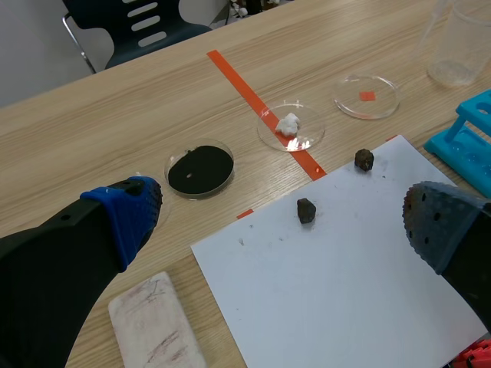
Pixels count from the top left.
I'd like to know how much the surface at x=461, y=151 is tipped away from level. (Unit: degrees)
4 deg.

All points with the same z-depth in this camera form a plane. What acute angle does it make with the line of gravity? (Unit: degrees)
56 deg.

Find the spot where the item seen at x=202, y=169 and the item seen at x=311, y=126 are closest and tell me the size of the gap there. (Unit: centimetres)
4.8 centimeters.

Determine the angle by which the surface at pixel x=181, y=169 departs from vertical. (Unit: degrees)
88 deg.

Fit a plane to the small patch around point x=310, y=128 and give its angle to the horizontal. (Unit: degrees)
0 deg.

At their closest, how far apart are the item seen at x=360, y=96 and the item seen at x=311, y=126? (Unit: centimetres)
3.4 centimeters.

